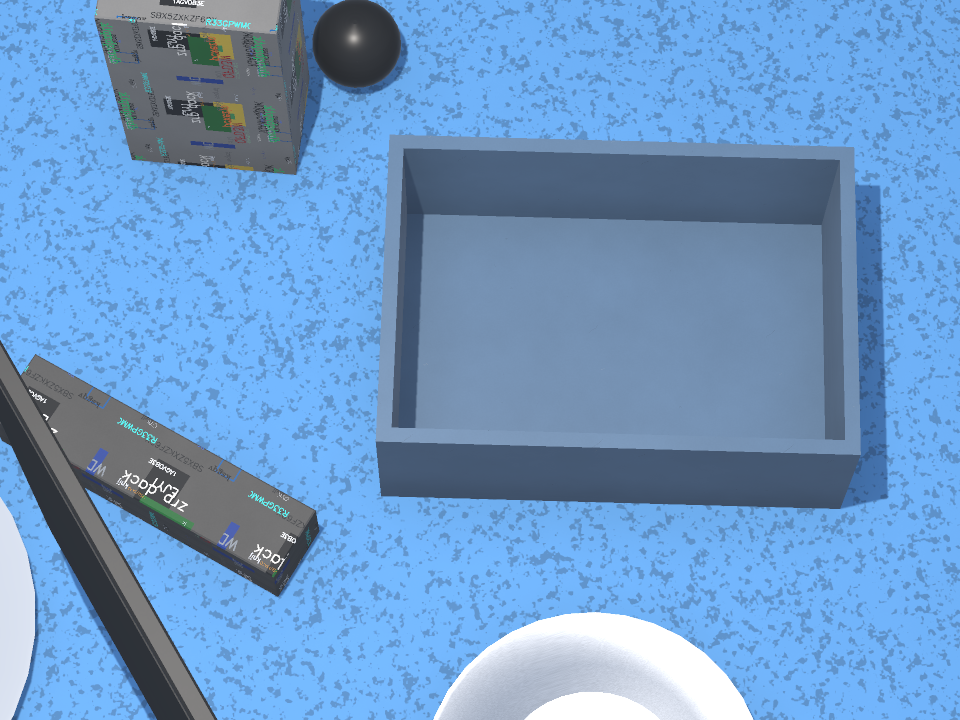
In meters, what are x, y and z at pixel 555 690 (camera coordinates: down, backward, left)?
(0.176, -1.501, -0.040)

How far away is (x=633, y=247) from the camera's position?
1597mm

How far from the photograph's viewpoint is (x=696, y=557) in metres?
1.534

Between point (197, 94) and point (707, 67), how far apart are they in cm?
30.8

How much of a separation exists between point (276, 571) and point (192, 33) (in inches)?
11.27

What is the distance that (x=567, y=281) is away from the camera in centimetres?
159.0

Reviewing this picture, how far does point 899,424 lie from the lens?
1.562 m

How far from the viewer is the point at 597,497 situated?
1.538 metres

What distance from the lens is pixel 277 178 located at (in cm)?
161.6

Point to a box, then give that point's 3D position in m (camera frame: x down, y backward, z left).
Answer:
(173,480), at (0.065, -1.510, 0.164)

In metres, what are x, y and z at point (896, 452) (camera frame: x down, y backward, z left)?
(0.051, -1.556, -0.230)

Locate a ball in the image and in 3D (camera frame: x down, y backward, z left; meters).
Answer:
(356,43), at (-0.179, -1.594, 0.070)

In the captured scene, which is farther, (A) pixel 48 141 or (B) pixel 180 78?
(A) pixel 48 141

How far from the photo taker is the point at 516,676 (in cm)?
149.6

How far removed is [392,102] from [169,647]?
2.226 feet

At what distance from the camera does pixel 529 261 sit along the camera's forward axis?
1.594 m

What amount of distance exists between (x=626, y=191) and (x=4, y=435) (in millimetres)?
369

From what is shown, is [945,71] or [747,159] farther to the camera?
[945,71]
